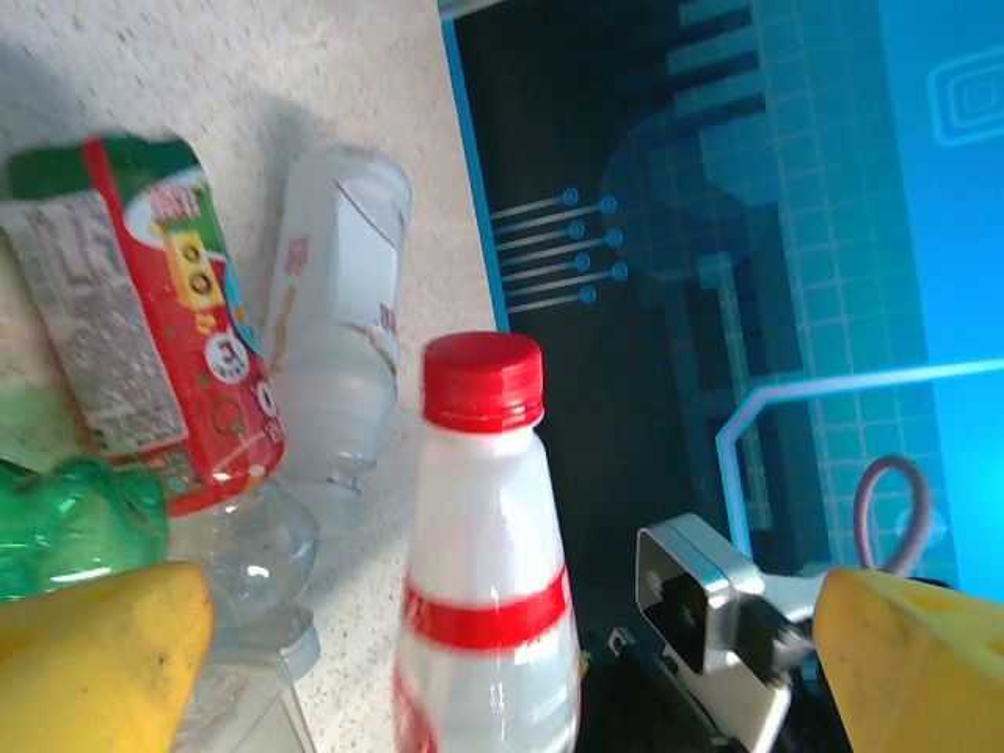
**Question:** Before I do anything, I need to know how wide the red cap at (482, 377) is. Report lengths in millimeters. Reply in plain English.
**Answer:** The red cap at (482, 377) is roughly 30 mm across.

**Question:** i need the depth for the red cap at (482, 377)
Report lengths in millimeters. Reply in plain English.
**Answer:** Measured from the camera, the red cap at (482, 377) is 147 mm away.

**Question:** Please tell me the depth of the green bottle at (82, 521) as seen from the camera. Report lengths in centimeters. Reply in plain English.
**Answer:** In this image, the depth of the green bottle at (82, 521) is roughly 16 cm.

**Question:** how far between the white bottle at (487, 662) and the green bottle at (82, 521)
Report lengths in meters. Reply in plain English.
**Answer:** The Euclidean distance from the white bottle at (487, 662) to the green bottle at (82, 521) measures 0.11 m.

